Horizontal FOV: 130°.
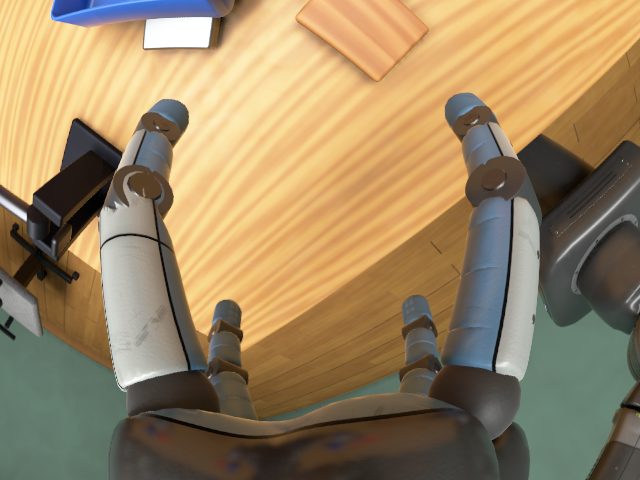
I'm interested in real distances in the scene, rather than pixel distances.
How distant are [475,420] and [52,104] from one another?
0.423 meters

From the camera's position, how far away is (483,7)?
167 mm

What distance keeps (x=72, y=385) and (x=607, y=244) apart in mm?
3642

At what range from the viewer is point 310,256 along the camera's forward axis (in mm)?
349

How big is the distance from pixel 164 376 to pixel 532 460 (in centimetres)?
211.6

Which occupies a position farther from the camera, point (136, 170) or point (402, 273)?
point (402, 273)

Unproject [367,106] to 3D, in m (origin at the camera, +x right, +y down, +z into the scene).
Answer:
(0.044, -0.123, 0.237)

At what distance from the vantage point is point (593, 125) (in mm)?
883

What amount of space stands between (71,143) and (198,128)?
17.2 centimetres

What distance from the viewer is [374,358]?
81.11 inches

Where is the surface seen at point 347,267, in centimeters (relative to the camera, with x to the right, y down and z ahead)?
(3.5, 3.5, 36.1)

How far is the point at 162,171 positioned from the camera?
0.070m

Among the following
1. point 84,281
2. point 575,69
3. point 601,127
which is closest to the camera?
point 575,69

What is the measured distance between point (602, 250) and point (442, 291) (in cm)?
141.4

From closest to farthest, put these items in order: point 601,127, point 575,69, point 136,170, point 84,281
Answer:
1. point 136,170
2. point 575,69
3. point 601,127
4. point 84,281

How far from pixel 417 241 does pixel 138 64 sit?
4.351 ft

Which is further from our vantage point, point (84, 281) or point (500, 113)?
point (84, 281)

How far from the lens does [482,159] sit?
6.6 centimetres

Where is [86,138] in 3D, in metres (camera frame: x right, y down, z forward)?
(-0.261, -0.113, 0.225)

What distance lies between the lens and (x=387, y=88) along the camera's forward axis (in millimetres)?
226

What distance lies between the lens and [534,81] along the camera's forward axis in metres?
0.205

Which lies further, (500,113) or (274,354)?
(274,354)

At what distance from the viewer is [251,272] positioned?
0.365 metres
